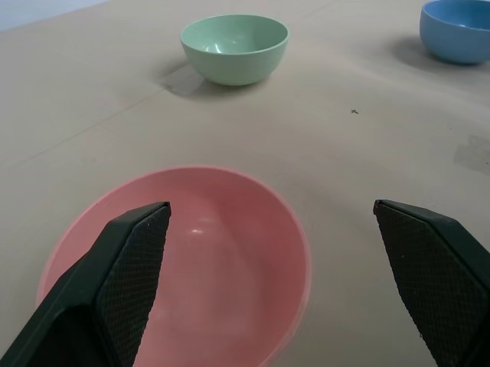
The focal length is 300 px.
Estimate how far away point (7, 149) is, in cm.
30.2
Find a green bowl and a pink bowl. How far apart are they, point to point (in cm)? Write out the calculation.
Green bowl: pixel (235, 47), depth ≈ 39.1 cm
Pink bowl: pixel (200, 260), depth ≈ 20.7 cm
Gap in the image plane ≈ 23.2 cm
Depth gap = 39.1 − 20.7 = 18.4 cm
Straight-line distance = √(gap in the image plane² + depth gap²) = √(23.2² + 18.4²) = 29.6 cm
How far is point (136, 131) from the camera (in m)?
0.31
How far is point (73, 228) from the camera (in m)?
0.17
